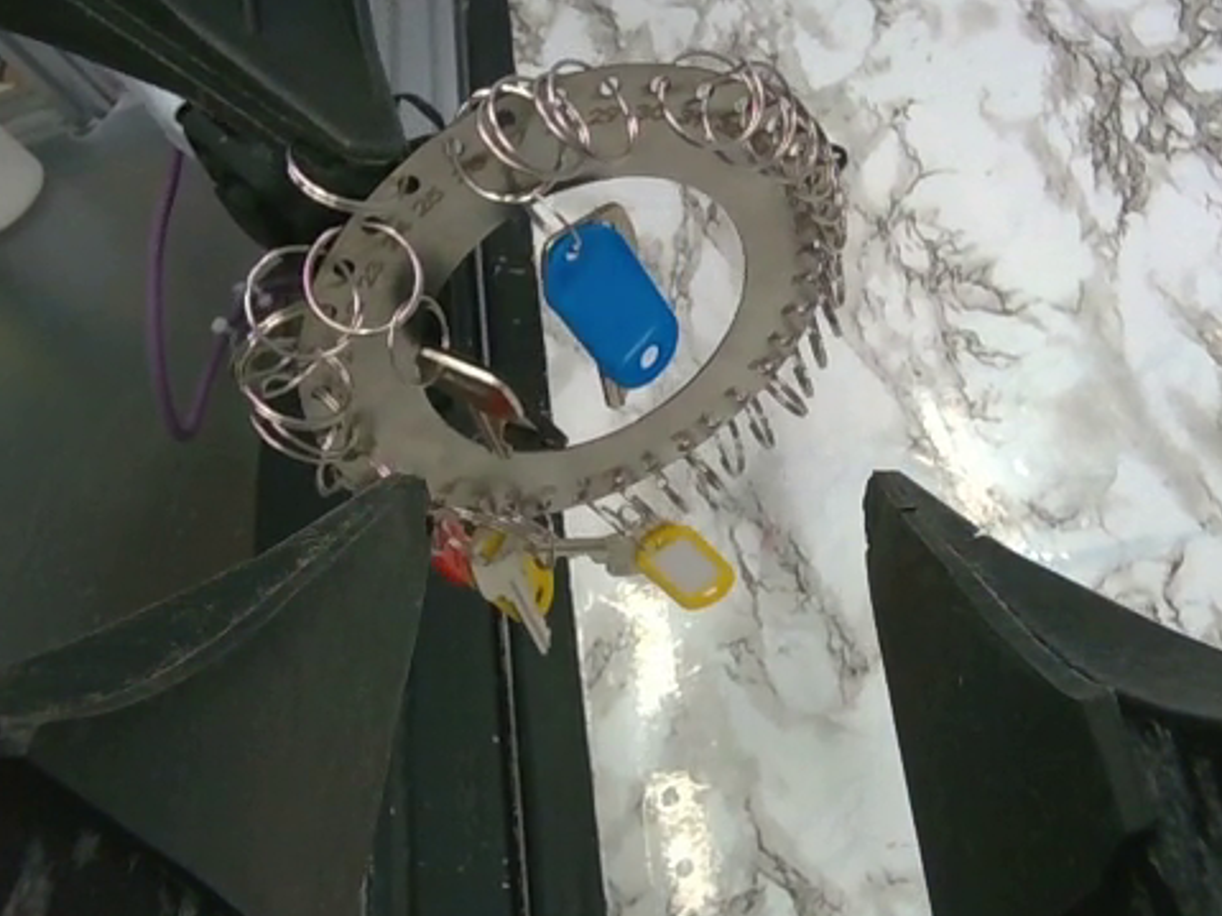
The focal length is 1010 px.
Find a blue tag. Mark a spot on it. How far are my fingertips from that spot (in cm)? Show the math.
Where the fingertips would meet: pixel (641, 495), depth ≈ 14.9 cm
Blue tag: pixel (600, 287), depth ≈ 22.4 cm
Ahead = object depth - fingertip depth = 22.4 - 14.9 = 7.5 cm
Right of the fingertips ≈ -1.2 cm
Down from the fingertips ≈ -3.7 cm
Total distance = sqrt(ahead^2 + right^2 + down^2) = sqrt(7.5^2 + (-1.2)^2 + (-3.7)^2) = 8.4 cm
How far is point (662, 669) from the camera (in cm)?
41.7
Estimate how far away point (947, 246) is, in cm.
48.7
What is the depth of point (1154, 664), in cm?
7.5
